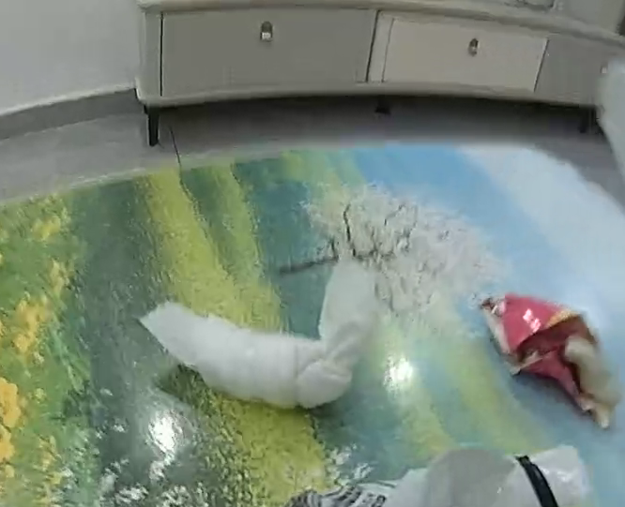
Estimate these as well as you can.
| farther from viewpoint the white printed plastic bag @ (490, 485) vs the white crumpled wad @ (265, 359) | The white crumpled wad. |
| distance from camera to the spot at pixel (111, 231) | 305 millimetres. |
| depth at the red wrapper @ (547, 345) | 214 millimetres. |
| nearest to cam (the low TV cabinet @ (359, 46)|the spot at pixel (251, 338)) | The spot at pixel (251, 338). |
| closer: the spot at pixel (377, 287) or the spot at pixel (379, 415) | The spot at pixel (379, 415). |
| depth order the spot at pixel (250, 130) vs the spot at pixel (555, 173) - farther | The spot at pixel (250, 130). |
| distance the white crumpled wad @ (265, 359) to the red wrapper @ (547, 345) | 111 millimetres. |
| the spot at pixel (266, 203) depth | 332 millimetres. |
